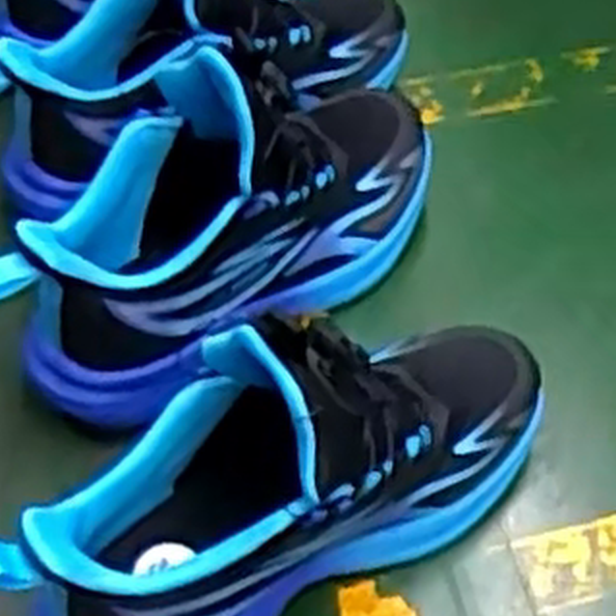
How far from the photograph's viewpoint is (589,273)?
2.187 ft

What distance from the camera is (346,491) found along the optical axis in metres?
0.48

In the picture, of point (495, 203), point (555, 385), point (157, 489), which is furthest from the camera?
point (495, 203)

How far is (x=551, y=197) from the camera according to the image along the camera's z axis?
0.70 meters

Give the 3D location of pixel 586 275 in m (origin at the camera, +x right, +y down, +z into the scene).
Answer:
(0.146, -0.017, 0.667)

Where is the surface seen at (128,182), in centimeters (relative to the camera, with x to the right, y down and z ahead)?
(-8.2, -5.8, 59.1)

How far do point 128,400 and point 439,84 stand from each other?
28.7 centimetres

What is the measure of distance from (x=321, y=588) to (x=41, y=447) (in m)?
0.15

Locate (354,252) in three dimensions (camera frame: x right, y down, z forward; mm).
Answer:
(23, -28, 636)

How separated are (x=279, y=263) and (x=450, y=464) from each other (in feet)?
0.42

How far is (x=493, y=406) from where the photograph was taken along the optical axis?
553 millimetres

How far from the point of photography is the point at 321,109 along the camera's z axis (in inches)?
26.56

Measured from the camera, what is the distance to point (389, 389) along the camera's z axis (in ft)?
1.72

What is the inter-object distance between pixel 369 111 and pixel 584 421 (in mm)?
198

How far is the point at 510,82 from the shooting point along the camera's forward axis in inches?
29.51

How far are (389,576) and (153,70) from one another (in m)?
0.25

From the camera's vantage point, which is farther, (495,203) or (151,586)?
(495,203)

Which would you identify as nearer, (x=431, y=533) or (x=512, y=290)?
(x=431, y=533)

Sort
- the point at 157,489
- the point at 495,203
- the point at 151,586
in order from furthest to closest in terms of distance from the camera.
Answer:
1. the point at 495,203
2. the point at 157,489
3. the point at 151,586

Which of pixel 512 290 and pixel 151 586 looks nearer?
pixel 151 586

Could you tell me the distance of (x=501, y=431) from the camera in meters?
0.55

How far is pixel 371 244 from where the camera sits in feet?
2.11

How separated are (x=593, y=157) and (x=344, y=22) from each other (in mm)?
162
